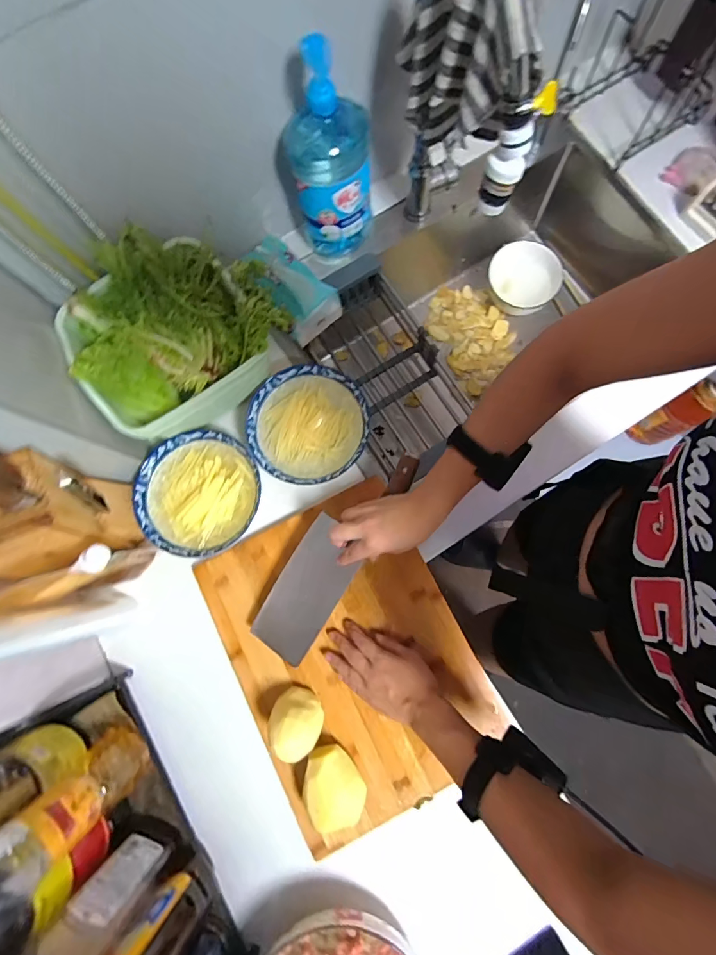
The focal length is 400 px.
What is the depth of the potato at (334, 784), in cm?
50.4
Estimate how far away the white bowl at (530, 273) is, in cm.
84.1
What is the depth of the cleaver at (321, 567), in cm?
53.9
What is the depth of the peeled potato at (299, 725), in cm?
51.0
